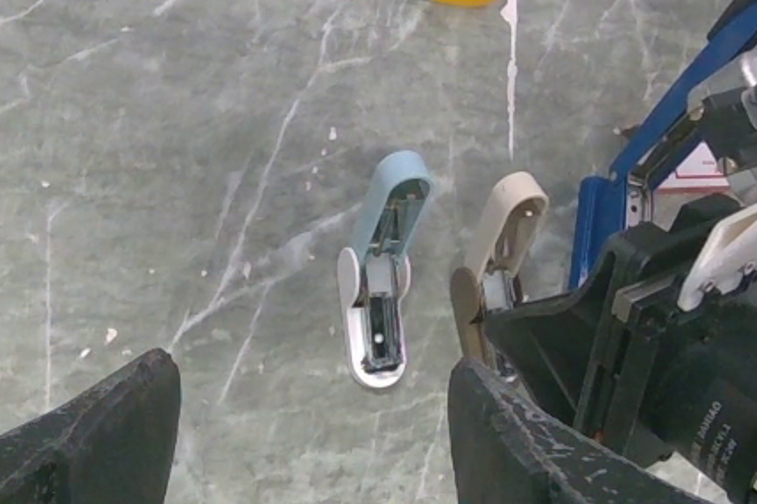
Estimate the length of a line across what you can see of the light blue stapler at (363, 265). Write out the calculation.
Actual span: about 3.5 cm
Endpoints: (336, 262), (412, 272)
Apparent span = sqrt((412 - 336)^2 + (272 - 262)^2) = 77 px
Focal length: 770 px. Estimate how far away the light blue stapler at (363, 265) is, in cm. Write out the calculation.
Depth = focal length * actual span / apparent span = 770 * 3.5 / 77 = 35.0 cm
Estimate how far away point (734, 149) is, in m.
0.221
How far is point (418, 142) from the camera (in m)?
0.396
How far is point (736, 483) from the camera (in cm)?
23.9
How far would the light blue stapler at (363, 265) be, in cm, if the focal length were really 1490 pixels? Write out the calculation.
Depth = focal length * actual span / apparent span = 1490 * 3.5 / 77 = 67.7 cm
